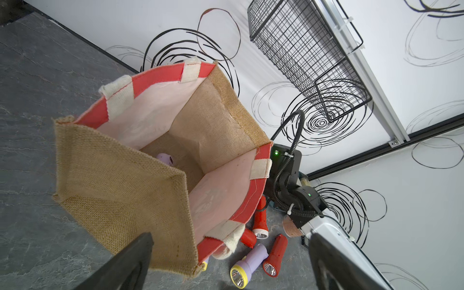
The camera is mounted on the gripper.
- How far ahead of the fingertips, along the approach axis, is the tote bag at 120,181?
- The gripper's remaining advance to be level with the tote bag at 120,181 is 9 centimetres.
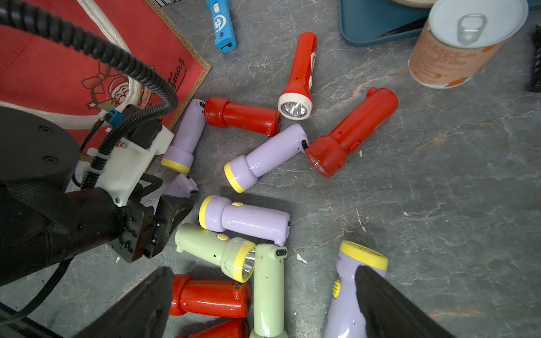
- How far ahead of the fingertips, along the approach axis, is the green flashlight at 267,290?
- The gripper's remaining advance to be level with the green flashlight at 267,290 is 7 centimetres.
